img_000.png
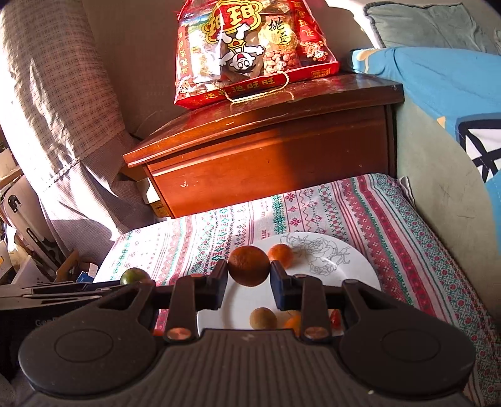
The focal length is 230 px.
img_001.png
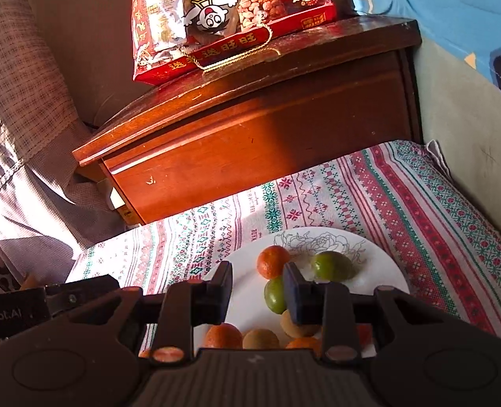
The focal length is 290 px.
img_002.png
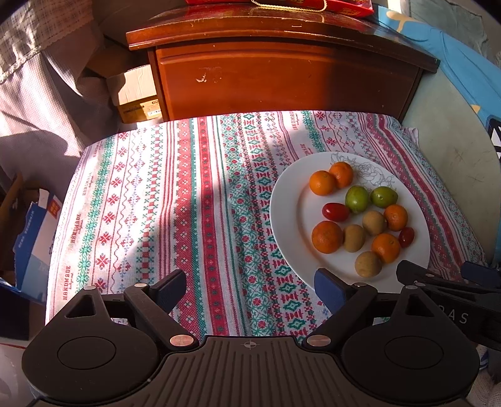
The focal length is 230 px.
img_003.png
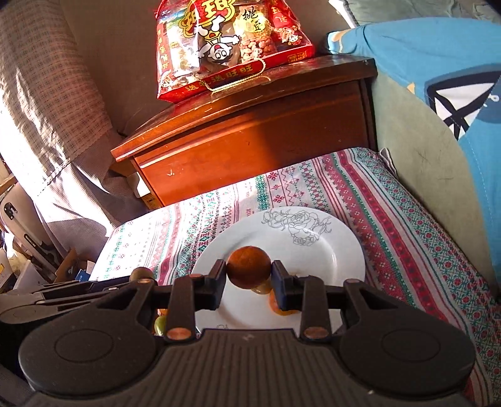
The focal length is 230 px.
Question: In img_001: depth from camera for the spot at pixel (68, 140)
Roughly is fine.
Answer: Its depth is about 58cm.

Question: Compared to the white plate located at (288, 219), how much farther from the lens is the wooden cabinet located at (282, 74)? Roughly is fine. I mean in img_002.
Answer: By about 6cm.

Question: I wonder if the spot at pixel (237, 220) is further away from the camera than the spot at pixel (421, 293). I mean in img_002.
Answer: yep

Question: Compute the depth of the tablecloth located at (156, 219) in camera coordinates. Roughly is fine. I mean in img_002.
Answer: Somewhere near 25cm.

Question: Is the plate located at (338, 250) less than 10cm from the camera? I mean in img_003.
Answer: nope

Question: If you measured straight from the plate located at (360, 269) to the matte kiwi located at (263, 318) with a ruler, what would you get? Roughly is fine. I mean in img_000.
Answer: roughly 12cm

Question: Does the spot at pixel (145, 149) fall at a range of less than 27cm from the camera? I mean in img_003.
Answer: nope

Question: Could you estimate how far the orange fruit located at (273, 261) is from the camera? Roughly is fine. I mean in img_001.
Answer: Approximately 27cm.

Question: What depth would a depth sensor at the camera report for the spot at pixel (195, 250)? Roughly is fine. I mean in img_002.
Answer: I'd say 23cm.

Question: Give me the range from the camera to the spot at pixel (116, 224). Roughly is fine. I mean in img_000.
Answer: Looks like 58cm.

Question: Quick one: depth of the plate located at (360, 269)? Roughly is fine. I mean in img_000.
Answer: About 24cm from the camera.

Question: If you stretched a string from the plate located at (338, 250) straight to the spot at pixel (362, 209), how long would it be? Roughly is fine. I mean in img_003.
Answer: About 8cm.

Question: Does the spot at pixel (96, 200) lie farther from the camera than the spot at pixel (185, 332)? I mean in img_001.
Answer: yep

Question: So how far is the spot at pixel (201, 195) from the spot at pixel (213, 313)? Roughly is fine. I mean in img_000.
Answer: It's about 24cm.

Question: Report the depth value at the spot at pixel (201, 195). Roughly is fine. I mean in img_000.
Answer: Maybe 43cm.

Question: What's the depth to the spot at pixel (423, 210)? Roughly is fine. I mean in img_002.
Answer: 26cm from the camera.

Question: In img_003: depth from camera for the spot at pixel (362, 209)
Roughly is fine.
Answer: Its depth is about 28cm.

